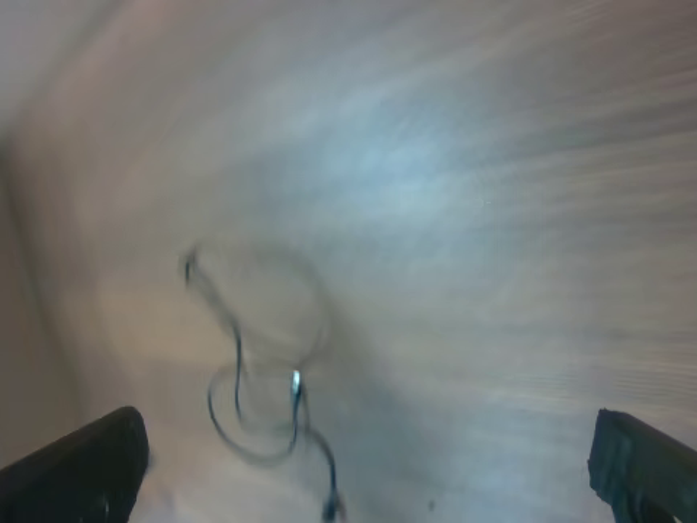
The surface at [350, 189] and the surface at [681, 382]: distance? Use a full sentence.
The real-world distance between the surface at [350, 189] and the surface at [681, 382] is approximately 9.0 inches.
Depth check: which is nearer the camera, the surface at [373, 99] or the surface at [681, 382]? Use a full sentence.
The nearer to the camera, of the surface at [373, 99] and the surface at [681, 382], is the surface at [681, 382].
So which is further, the surface at [661, 48] or the surface at [350, 189]? Use a full sentence.
Between the surface at [350, 189] and the surface at [661, 48], the one that lies farther from the camera is the surface at [350, 189].
